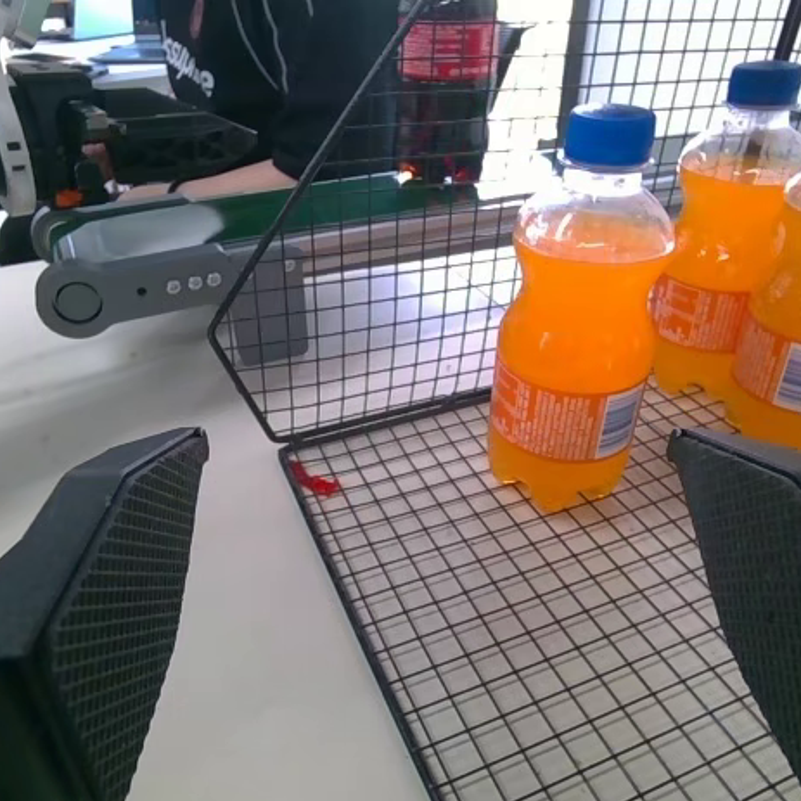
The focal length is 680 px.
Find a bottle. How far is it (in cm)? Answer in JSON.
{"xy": [592, 237], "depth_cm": 23.9}
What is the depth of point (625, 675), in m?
0.234
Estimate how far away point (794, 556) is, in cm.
7.2
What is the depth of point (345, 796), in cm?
20.3
